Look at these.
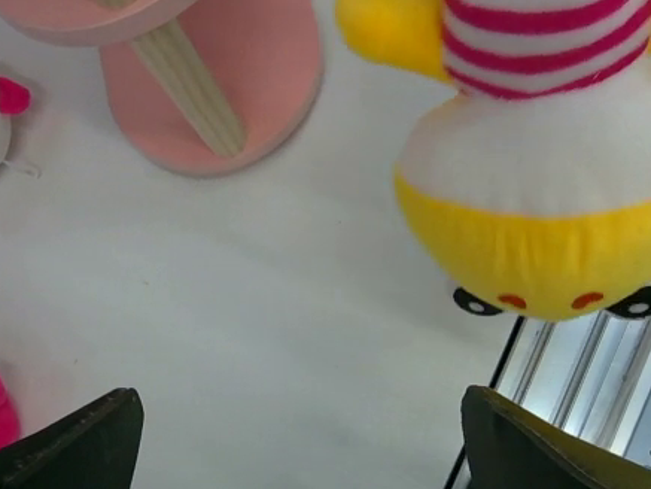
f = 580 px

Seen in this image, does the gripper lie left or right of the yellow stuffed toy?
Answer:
Left
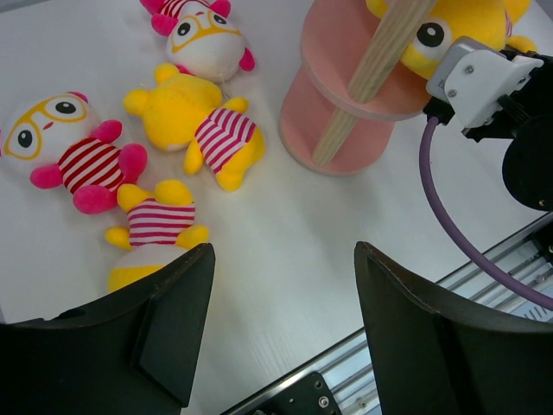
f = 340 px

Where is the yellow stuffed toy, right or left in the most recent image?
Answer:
Left
